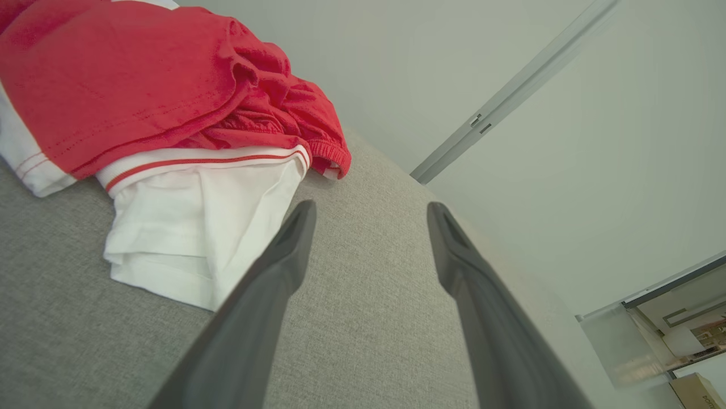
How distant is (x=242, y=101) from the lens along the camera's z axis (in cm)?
21.6

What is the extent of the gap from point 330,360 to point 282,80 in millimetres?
229

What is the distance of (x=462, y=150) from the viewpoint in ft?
2.604

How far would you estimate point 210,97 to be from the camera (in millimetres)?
199

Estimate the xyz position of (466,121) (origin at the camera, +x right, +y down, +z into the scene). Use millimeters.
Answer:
(282, -199, 740)

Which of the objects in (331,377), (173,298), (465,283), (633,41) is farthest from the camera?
(633,41)

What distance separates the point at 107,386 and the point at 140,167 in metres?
0.117

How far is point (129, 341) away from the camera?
136mm

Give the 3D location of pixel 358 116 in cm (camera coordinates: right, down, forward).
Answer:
(-0.9, -21.7, 75.7)

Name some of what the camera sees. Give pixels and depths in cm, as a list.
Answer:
- garment (170, 113): 18.1 cm

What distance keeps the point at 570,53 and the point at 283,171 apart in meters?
0.764

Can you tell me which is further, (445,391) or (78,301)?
(445,391)

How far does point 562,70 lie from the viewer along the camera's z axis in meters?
0.654

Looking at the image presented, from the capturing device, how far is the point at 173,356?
144mm

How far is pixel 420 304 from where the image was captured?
0.911ft

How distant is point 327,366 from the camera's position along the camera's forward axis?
7.44 inches

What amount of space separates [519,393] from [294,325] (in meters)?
0.167

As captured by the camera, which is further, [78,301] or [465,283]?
[78,301]
